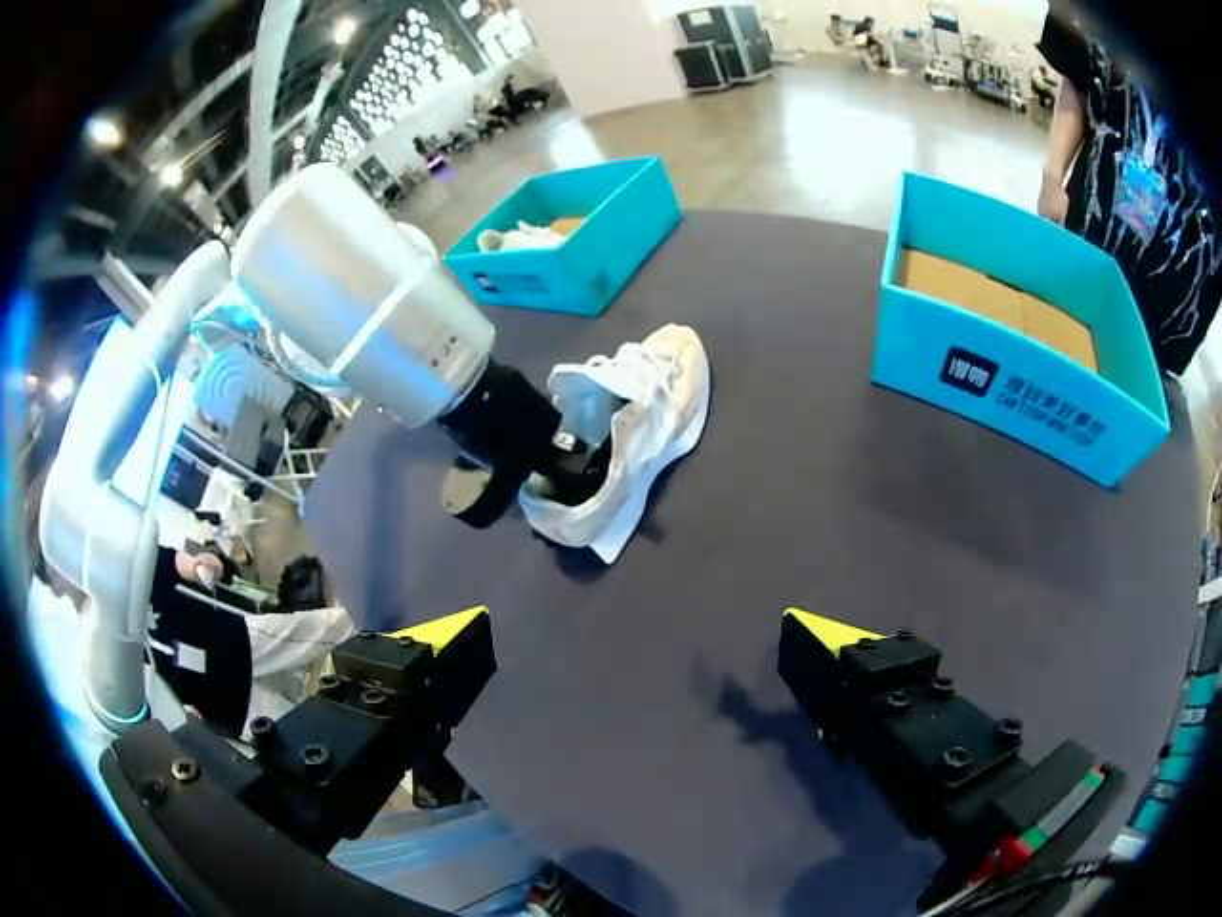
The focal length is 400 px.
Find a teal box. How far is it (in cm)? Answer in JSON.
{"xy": [944, 354], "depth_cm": 29.0}
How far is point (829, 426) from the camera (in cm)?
39.3
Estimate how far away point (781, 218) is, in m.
0.571
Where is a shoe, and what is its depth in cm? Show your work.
Pixel: (642, 396)
Endpoints: (590, 546), (641, 343)
Size in the image = sqrt((641 - 590)^2 + (546 - 343)^2) = 209 px
True size ≈ 21.4 cm
Depth = focal length * true size / size in the image = 400 * 21.4 / 209 = 41.0 cm
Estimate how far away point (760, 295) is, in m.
0.507
